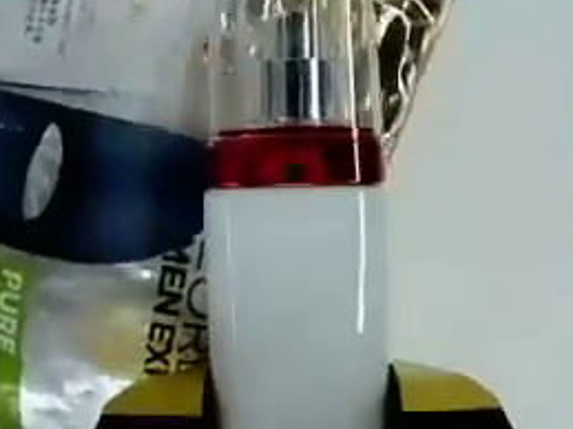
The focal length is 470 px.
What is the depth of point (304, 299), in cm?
8.7
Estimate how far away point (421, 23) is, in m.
0.145
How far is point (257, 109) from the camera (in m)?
0.091
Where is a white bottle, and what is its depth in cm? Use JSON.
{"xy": [297, 262], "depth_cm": 8.8}
